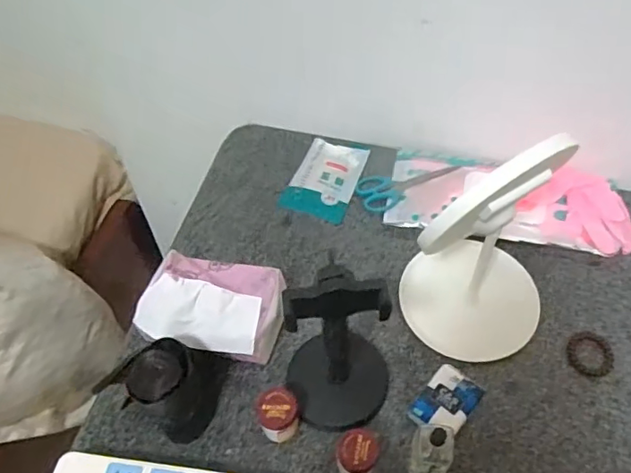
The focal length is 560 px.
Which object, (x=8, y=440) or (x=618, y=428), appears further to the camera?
(x=8, y=440)

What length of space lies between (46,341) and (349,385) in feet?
1.691

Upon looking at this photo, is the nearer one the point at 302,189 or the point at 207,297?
the point at 207,297

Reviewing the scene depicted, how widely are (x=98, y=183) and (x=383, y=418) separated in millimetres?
777

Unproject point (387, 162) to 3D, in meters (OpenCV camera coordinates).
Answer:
(0.107, -0.107, 0.812)

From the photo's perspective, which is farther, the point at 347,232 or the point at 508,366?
the point at 347,232

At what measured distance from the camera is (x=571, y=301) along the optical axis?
0.667 meters

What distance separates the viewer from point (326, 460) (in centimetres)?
57.5

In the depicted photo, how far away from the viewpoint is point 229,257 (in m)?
0.731

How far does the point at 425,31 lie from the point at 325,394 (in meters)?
0.580

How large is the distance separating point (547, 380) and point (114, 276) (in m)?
0.878

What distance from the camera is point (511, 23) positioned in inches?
31.69

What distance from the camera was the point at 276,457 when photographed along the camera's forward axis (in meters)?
0.574

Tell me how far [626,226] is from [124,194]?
93.8cm

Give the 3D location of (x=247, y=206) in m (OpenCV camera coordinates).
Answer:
(-0.089, -0.039, 0.780)

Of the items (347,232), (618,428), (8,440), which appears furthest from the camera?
(8,440)

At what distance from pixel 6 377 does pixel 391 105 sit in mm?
724

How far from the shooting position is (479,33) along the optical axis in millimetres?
832

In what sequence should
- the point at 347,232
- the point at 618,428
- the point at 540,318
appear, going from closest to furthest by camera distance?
the point at 618,428, the point at 540,318, the point at 347,232

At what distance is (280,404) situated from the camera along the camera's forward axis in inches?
21.75

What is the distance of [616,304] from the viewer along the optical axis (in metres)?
0.668

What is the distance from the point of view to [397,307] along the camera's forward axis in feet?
2.181

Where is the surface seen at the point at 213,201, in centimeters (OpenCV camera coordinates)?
(-13.5, -4.6, 78.7)
